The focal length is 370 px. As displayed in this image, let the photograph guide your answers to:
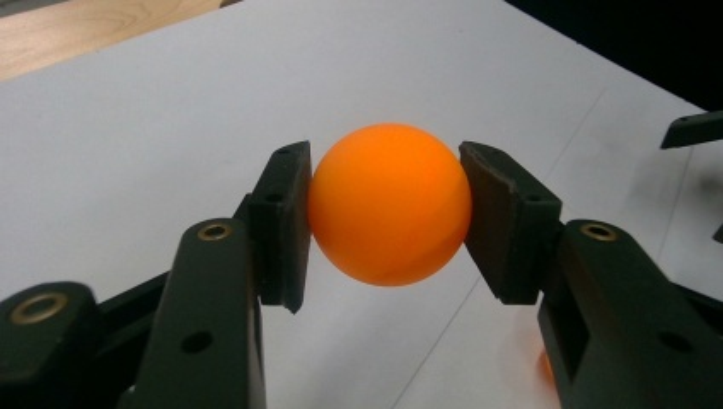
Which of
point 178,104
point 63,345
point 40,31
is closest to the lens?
point 63,345

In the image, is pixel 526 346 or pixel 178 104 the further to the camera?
pixel 178 104

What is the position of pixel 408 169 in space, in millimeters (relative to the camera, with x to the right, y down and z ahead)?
(13, -9, 95)

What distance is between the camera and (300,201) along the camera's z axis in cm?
9.5

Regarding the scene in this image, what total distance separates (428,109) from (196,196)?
19.0cm

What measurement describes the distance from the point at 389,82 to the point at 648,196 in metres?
0.231

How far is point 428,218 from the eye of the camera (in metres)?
0.095

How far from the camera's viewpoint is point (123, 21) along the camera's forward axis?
0.317 metres

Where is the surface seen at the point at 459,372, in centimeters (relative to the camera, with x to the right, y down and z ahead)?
(5.0, 8.5, 18.5)

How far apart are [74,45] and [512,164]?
1.141ft

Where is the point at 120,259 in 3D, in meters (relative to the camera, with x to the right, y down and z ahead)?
(-0.119, 0.028, 0.183)

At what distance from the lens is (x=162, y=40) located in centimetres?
28.4

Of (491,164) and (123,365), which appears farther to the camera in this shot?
(491,164)

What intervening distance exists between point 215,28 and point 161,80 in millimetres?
79

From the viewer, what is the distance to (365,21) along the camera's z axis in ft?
1.182

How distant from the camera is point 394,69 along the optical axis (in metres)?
0.325

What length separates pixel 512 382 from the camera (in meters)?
0.187

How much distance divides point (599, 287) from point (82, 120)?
27.6cm

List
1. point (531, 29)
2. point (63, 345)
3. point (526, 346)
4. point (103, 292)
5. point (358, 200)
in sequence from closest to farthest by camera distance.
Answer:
1. point (63, 345)
2. point (358, 200)
3. point (103, 292)
4. point (526, 346)
5. point (531, 29)

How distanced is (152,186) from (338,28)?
0.745ft

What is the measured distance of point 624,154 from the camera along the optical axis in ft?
1.061

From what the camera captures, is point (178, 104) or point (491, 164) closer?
point (491, 164)

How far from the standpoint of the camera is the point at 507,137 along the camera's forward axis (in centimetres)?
30.3
